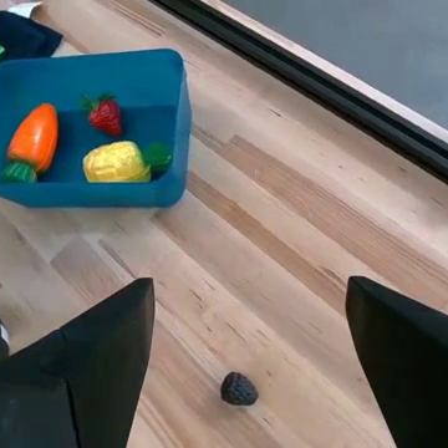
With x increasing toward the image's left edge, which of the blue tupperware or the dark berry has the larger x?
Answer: the blue tupperware
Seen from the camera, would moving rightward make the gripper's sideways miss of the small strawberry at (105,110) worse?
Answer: yes
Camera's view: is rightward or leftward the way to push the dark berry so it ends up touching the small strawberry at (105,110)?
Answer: leftward
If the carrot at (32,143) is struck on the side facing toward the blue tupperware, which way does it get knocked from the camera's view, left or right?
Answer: left
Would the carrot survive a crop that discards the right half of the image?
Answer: yes
